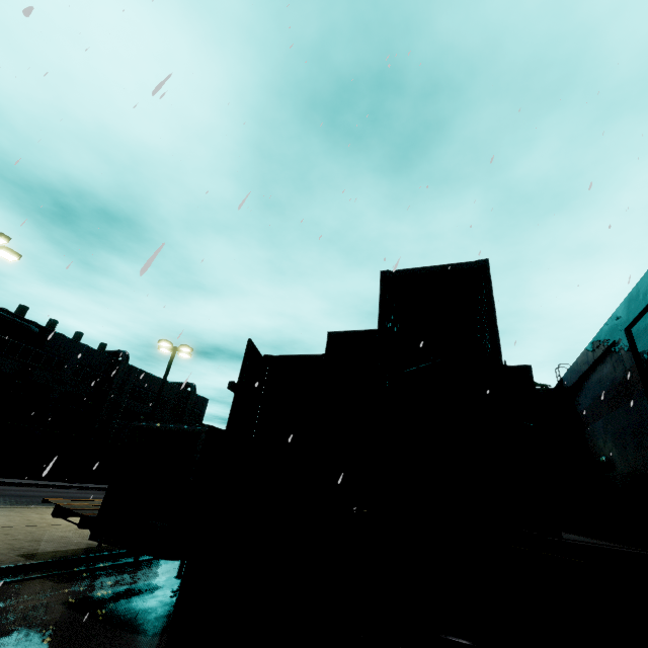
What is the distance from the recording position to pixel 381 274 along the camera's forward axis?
27.4ft

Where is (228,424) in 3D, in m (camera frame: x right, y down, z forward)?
(-1.59, 1.67, 5.37)

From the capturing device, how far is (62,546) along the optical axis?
10.8m

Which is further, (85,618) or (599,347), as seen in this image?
(599,347)

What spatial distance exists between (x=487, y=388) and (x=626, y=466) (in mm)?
14537

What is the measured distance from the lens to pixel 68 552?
10250mm

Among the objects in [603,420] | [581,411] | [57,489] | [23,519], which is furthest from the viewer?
[57,489]

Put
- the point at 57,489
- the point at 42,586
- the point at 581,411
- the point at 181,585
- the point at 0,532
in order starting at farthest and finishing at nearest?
the point at 57,489 → the point at 581,411 → the point at 0,532 → the point at 42,586 → the point at 181,585

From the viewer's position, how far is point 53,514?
32.2ft

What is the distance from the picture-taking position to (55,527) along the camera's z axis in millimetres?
13562

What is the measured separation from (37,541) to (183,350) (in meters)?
11.7

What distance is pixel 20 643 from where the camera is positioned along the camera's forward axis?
220 inches

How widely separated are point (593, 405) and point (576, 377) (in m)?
1.96

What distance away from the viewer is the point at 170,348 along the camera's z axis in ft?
70.7

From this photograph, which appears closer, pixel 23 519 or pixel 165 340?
pixel 23 519

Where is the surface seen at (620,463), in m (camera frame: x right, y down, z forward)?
(13.32, 6.26, 14.57)

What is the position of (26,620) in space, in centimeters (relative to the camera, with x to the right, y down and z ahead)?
(-586, 584, 639)

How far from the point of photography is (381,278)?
8.30 m

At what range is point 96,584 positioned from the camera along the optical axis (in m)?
8.69

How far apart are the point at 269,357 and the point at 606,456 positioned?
18.2m

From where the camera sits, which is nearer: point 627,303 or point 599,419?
point 627,303

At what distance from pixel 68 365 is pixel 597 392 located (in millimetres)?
48489

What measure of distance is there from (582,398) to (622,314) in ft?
23.6
